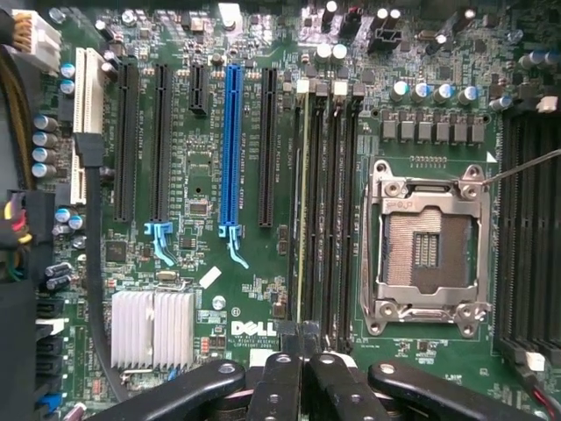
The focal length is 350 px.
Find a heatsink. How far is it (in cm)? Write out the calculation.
Pixel: (152, 326)
Opposite edges: (111, 329), (193, 329)
Size in pixels = 193 − 111 = 82 px
Actual size ≈ 4.5 cm
Distance = focal length × actual size / size in pixels = 350 × 4.5 / 82 = 19.2 cm
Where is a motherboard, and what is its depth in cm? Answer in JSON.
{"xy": [353, 96], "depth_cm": 18.5}
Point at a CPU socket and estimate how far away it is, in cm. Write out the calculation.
Pixel: (425, 267)
Opposite edges: (426, 179), (426, 322)
Size in pixels = 322 − 179 = 143 px
Actual size ≈ 8.3 cm
Distance = focal length × actual size / size in pixels = 350 × 8.3 / 143 = 20.3 cm
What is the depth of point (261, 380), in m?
0.096
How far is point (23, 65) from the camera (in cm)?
18.7
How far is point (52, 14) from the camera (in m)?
0.198
